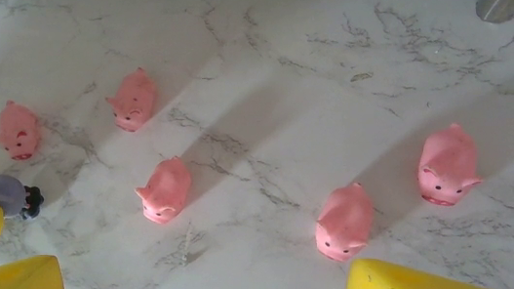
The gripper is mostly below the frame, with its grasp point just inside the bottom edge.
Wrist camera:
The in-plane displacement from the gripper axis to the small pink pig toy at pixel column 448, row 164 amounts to 0.146 m right and 0.043 m down.
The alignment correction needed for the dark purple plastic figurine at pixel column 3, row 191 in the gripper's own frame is 0.146 m left and 0.085 m down.
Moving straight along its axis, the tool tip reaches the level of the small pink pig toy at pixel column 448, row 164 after 0.131 m.
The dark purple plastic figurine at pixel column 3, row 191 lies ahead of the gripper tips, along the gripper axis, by 0.161 m.
